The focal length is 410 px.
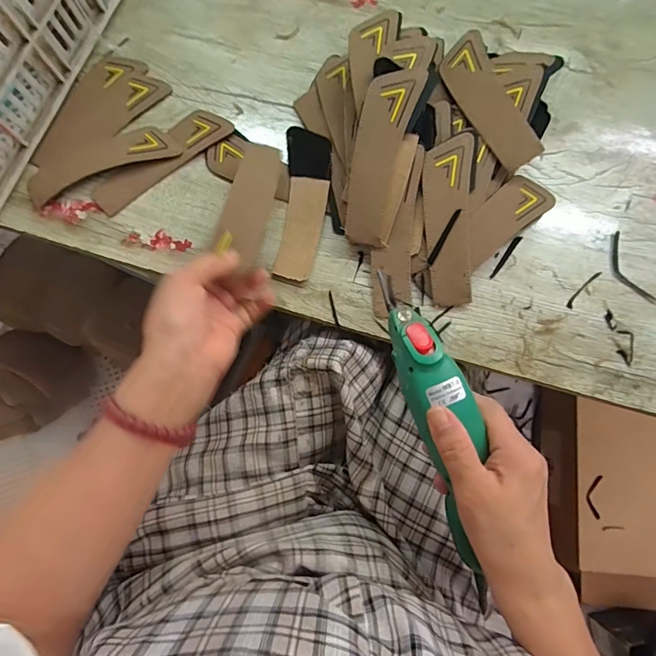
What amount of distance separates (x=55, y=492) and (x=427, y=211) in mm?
363

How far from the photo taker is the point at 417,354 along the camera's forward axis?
0.915ft

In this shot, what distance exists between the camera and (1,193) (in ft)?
1.368

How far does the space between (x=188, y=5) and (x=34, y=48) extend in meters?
0.178

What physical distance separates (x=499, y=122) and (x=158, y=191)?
13.52 inches

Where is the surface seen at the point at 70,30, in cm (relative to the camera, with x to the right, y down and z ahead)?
(-27.2, -31.4, 43.7)

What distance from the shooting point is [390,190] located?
14.95 inches

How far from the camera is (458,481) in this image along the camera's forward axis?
25.7cm

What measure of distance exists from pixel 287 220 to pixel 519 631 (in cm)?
37.0

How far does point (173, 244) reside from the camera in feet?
1.362

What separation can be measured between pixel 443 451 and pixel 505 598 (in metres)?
0.092

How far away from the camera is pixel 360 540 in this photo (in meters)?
0.330

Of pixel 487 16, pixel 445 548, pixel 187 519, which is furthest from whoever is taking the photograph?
pixel 487 16

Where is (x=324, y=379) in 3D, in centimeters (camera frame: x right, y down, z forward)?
(-0.3, 5.0, 39.6)

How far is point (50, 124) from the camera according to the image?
1.432 feet

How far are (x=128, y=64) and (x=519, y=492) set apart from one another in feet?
1.821

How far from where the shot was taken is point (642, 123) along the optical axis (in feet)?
1.452

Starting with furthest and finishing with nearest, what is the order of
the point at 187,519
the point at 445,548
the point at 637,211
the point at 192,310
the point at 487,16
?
the point at 487,16 → the point at 637,211 → the point at 445,548 → the point at 187,519 → the point at 192,310

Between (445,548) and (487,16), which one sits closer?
(445,548)

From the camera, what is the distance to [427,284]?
0.396 m

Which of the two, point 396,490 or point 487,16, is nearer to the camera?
point 396,490

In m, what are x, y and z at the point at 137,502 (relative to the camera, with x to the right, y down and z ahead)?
(-0.131, 0.120, 0.284)
